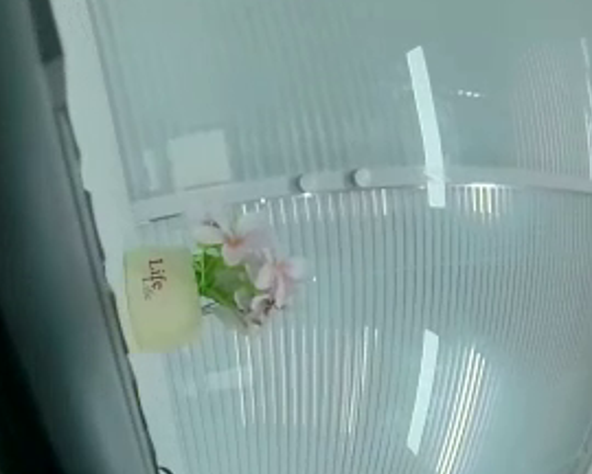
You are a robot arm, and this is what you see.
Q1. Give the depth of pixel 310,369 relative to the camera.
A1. 0.64 m.

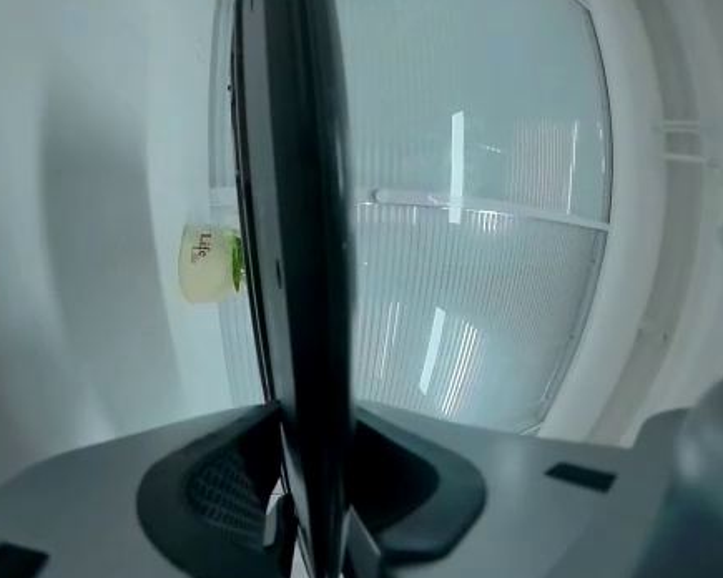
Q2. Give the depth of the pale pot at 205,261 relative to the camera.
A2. 0.30 m.

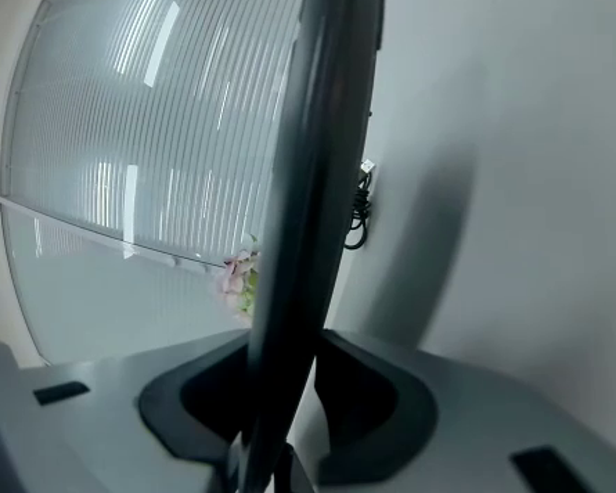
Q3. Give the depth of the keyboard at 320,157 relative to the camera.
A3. 0.06 m.

